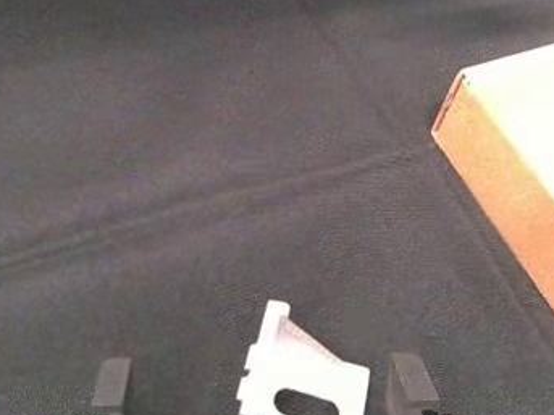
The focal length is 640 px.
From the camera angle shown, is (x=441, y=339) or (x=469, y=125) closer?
(x=441, y=339)

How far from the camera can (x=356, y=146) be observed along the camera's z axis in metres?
0.28

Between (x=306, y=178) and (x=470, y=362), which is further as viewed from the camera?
(x=306, y=178)

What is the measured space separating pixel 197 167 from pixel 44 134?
67 millimetres

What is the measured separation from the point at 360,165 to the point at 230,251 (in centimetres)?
7.0

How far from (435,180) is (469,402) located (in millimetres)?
91

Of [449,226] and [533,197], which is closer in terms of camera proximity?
[533,197]

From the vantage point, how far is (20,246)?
236 mm

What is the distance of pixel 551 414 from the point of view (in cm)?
23.2

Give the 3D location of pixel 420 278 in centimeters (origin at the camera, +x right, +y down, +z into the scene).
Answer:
(5.4, 2.7, 25.2)

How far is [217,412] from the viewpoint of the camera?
0.22 meters

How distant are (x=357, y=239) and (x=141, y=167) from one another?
0.09 metres

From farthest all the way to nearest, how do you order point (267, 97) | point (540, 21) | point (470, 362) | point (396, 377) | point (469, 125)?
point (540, 21) → point (267, 97) → point (469, 125) → point (470, 362) → point (396, 377)

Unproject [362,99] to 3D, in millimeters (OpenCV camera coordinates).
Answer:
(39, -50, 295)

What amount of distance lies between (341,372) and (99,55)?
6.97 inches

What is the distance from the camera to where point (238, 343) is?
0.752 ft

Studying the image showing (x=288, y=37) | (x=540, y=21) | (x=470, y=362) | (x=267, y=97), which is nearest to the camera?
(x=470, y=362)

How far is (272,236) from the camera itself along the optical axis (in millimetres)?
252

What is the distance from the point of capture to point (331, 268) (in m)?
0.25

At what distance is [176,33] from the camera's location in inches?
11.86

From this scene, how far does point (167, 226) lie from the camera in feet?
0.81

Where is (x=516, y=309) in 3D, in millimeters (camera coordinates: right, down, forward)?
(89, 37, 251)

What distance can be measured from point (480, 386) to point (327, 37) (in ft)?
0.56
